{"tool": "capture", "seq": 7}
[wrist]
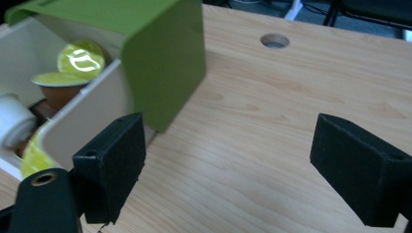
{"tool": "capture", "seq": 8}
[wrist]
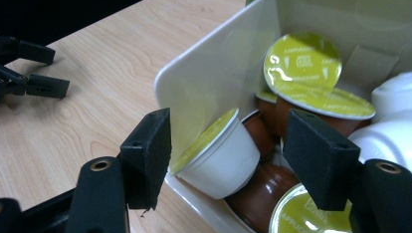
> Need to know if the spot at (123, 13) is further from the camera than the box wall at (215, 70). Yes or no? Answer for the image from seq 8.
yes
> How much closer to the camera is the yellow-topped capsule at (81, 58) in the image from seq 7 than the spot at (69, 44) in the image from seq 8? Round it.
11 cm
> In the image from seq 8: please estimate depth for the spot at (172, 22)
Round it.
36 cm
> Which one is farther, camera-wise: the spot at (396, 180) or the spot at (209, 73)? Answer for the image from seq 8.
the spot at (209, 73)
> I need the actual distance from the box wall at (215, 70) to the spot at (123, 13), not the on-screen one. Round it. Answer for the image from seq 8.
36 cm
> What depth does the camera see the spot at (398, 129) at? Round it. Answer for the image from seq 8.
10 cm
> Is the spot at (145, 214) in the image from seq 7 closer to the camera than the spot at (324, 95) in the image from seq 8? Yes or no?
no
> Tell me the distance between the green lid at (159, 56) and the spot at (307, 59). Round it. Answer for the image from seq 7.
25 cm
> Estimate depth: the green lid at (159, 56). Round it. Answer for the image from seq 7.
20 cm
